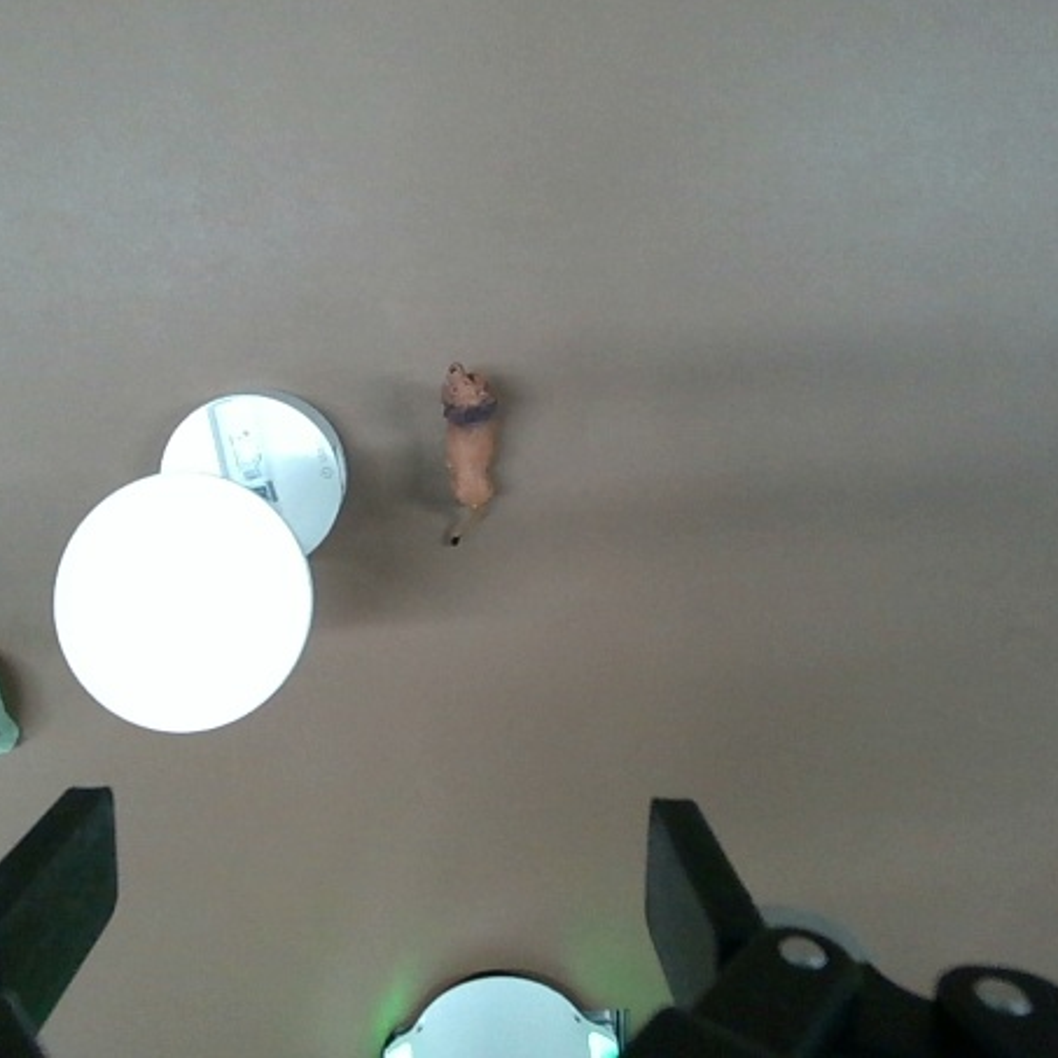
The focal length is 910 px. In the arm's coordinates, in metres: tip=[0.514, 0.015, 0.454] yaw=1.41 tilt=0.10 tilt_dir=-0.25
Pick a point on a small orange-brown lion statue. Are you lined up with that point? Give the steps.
Small orange-brown lion statue: at (470, 402)
Spot straight below the gripper: (430, 472)
Gap right in the picture ≈ 0.026 m
Gap up in the picture ≈ 0.052 m
Picture right, in the arm's axes = (cos(yaw), sin(yaw)) = (cos(1.41), sin(1.41)) = (0.160, 0.987)
Picture up, in the arm's axes = (-sin(yaw), cos(yaw)) = (-0.987, 0.160)
Move = gap right × picture right + gap up × picture up = 0.026 × (0.160, 0.987) + 0.052 × (-0.987, 0.160) = (-0.047, 0.034) m
Target = tip + move = (0.514, 0.015) + (-0.047, 0.034) = (0.467, 0.049) m
Distance to move = √((-0.047)² + 0.034²) = 0.058 m
Lined up (within 0.02 m)? 0.058 ≥ 0.02, so no
